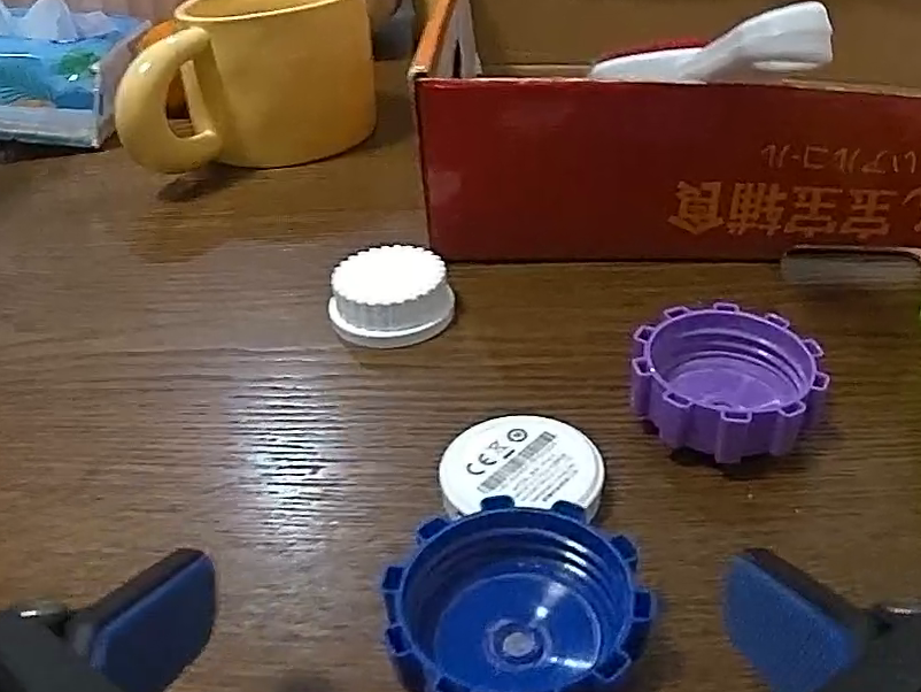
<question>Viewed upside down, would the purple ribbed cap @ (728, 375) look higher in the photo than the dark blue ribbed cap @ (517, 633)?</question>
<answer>no</answer>
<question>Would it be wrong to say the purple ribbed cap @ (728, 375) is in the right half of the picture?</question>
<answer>no</answer>
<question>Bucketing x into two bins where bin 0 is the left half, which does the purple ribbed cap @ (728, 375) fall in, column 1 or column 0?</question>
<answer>column 1</answer>
